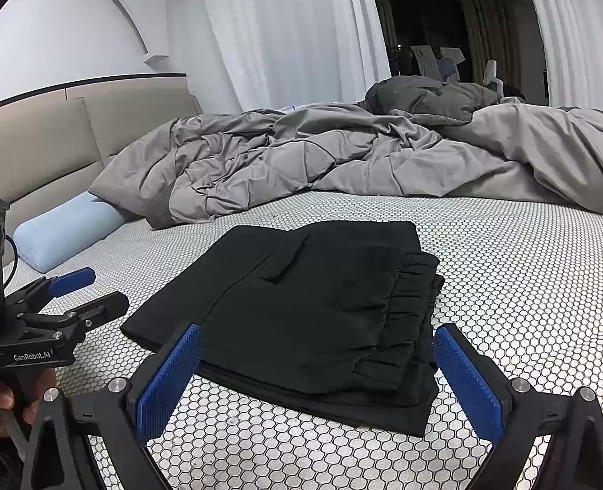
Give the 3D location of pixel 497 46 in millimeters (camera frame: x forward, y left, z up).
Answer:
(2395, -2699, 2813)

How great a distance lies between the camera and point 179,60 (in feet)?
5.120

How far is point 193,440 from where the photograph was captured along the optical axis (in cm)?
16.9

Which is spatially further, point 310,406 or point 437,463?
point 310,406

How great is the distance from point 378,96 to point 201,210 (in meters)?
0.622

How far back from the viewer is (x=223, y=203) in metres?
0.673

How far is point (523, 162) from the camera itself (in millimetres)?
408

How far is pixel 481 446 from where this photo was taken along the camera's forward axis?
0.115 meters

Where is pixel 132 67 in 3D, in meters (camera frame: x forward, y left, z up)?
(1.280, 1.115, 1.151)

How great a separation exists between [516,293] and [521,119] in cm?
41.3

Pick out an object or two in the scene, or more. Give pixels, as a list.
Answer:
- light blue pillow (67, 235)
- beige headboard (35, 141)

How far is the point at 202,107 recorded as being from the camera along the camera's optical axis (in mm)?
1757

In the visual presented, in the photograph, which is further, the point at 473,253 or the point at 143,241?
the point at 143,241

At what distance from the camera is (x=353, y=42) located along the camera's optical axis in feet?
4.288

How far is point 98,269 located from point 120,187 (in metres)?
0.378

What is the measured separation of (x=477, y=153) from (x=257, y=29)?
1.697 m

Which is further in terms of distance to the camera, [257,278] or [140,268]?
[140,268]

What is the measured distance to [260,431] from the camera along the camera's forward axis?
174 mm
